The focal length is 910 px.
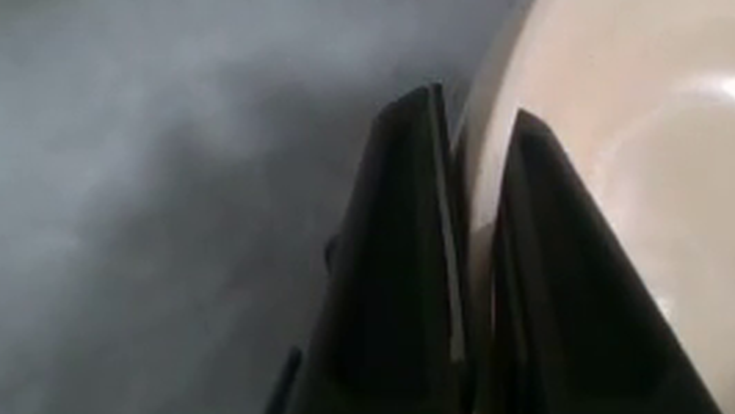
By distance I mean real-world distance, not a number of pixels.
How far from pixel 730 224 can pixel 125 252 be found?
0.543 meters

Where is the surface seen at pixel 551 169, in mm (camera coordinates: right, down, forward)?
(19, -4, 90)

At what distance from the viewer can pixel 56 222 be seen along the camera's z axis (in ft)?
2.088

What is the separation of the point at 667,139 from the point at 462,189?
73mm

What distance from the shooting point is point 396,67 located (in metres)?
0.648

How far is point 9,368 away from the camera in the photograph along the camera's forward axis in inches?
25.54

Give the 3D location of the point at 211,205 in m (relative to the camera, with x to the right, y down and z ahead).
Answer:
(-0.111, -0.002, 0.648)

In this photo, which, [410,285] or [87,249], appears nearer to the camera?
[410,285]

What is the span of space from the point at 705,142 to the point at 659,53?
0.065 ft

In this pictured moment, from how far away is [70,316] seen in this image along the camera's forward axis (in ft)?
2.125

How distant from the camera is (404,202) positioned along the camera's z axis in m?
0.092

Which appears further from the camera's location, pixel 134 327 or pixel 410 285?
pixel 134 327

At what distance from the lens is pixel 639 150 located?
15.3cm

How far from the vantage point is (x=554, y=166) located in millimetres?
91

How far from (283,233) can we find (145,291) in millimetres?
107

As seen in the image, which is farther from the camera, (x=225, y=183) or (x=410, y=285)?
(x=225, y=183)

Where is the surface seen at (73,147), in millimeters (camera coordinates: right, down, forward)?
(-205, -42, 630)

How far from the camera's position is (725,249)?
15.8 centimetres

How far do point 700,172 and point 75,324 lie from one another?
1.863 feet

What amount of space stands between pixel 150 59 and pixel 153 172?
8.0 centimetres

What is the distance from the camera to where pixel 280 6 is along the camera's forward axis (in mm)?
632
